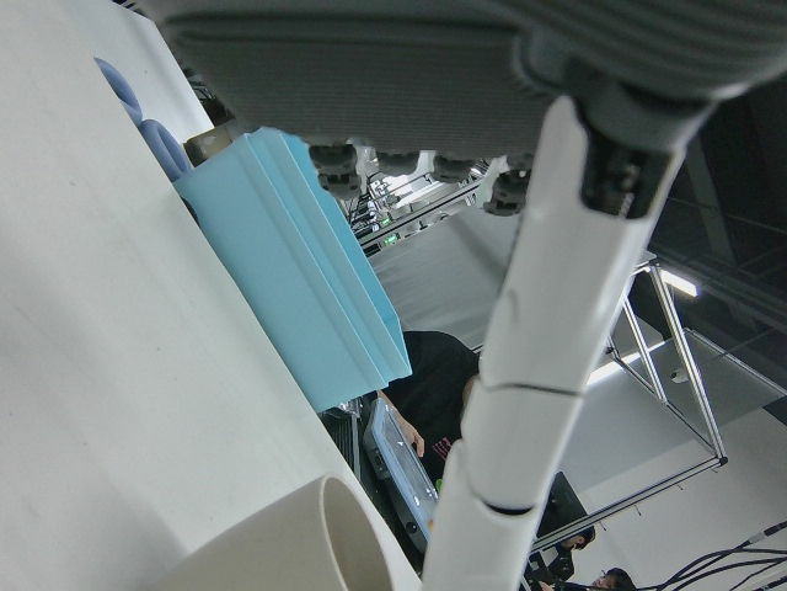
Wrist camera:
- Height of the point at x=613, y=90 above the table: 222 mm
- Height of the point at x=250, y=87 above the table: 182 mm
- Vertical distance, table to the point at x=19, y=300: 0 mm
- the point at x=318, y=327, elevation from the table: 53 mm
